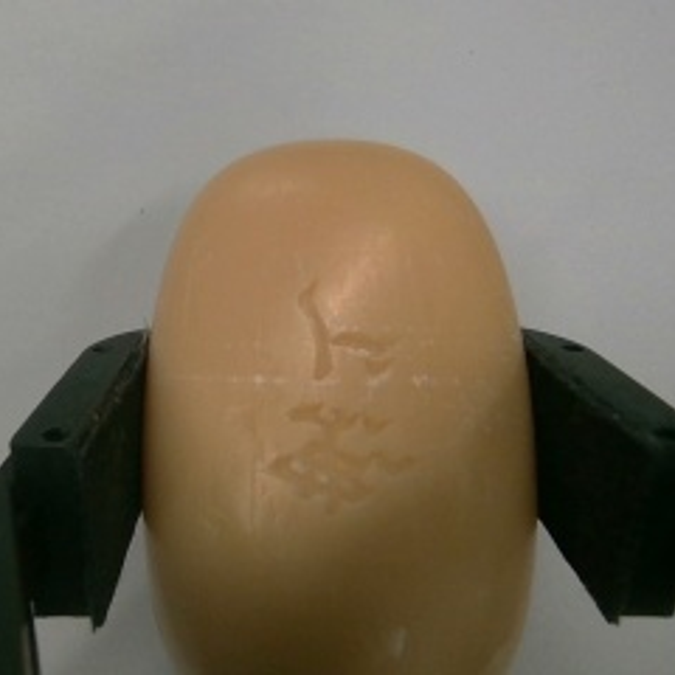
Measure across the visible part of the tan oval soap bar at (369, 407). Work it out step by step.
True size ~ 4.9 cm
Endpoints: (147, 407), (527, 407)
Size in the image = 527 - 147 = 380 px
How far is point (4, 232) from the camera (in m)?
0.145
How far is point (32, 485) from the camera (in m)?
0.065
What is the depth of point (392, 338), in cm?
7.4
